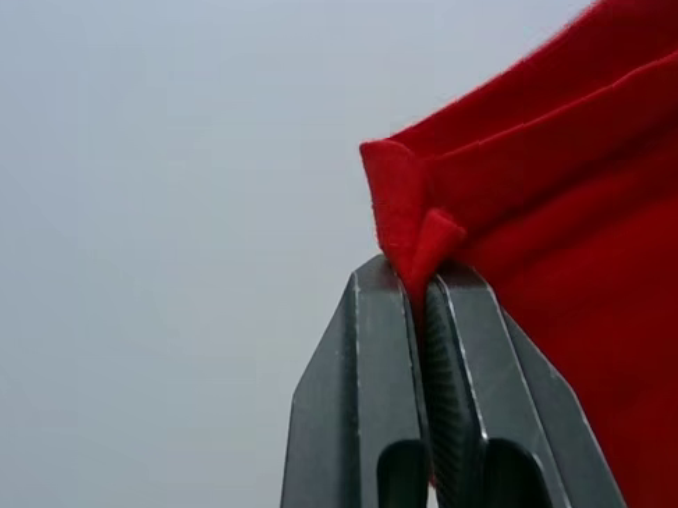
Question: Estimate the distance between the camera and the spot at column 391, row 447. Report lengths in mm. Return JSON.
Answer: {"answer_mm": 62}

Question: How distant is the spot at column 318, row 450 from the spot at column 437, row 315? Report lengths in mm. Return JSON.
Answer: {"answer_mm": 25}

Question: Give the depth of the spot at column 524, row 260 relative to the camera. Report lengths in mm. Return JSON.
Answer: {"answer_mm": 102}

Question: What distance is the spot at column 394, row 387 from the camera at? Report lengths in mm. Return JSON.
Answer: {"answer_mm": 67}

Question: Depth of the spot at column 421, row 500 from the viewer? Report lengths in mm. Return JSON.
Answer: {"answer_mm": 65}

